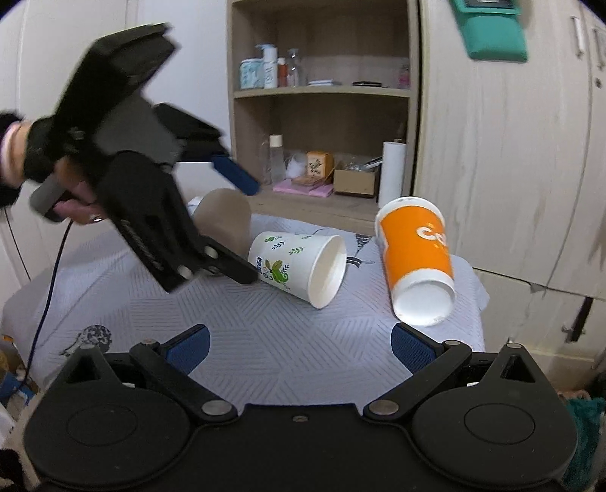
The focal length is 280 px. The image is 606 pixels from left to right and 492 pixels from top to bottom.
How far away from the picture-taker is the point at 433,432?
0.147 feet

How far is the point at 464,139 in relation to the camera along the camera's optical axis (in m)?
0.450

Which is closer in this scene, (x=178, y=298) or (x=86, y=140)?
(x=86, y=140)

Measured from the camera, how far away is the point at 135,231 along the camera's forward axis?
0.132 m

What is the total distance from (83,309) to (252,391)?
231 mm

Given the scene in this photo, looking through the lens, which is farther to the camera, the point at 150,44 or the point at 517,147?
the point at 517,147

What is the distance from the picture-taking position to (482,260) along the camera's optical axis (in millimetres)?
543

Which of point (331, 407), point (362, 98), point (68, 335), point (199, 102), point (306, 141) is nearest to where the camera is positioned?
point (331, 407)

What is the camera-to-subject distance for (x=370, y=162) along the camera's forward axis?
82.0cm

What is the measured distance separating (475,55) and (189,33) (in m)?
1.223

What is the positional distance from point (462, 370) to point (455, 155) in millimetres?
537

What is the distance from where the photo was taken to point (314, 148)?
0.927m

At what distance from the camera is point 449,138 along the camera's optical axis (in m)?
0.464

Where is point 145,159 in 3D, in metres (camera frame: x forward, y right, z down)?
(0.148, -0.095, -0.064)

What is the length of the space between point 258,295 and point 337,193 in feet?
1.958

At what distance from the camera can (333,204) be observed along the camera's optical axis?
0.744 metres

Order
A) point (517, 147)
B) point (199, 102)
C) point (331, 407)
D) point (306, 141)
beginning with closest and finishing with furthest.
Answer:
point (331, 407) → point (517, 147) → point (306, 141) → point (199, 102)

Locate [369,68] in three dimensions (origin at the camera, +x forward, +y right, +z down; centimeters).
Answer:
(71.8, 22.1, -61.0)

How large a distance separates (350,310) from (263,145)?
744 millimetres

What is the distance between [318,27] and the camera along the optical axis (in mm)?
692

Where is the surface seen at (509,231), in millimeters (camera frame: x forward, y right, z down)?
(486, 457, -67)

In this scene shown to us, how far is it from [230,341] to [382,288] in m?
0.168

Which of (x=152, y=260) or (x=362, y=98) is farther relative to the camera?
(x=362, y=98)
